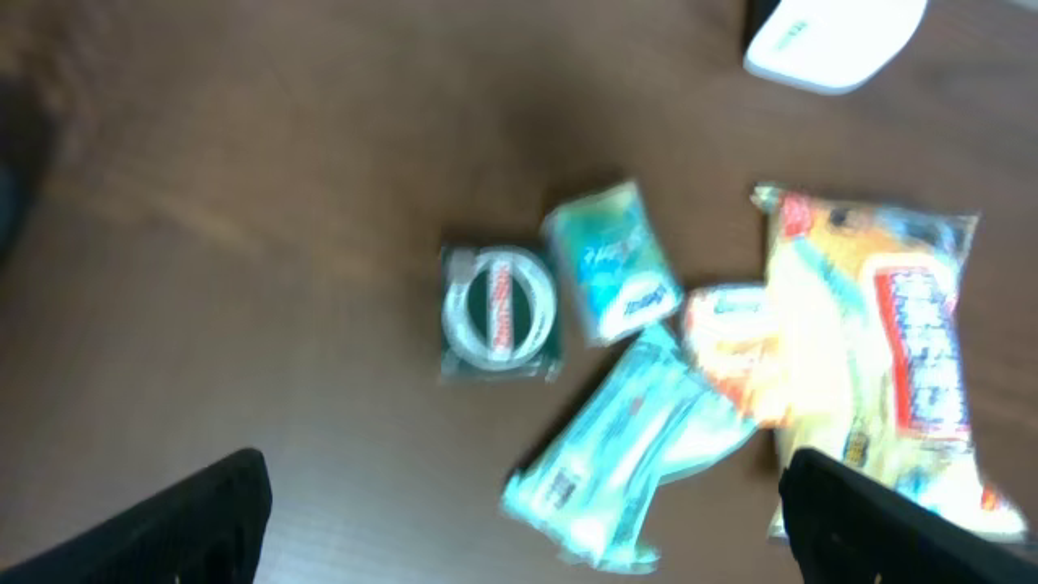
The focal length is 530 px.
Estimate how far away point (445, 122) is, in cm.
30.4
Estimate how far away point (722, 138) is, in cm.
33.9
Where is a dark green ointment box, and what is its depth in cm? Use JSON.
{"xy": [498, 315], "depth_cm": 26.4}
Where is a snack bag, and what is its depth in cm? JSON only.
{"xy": [600, 234], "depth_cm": 27.0}
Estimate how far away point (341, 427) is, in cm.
26.5
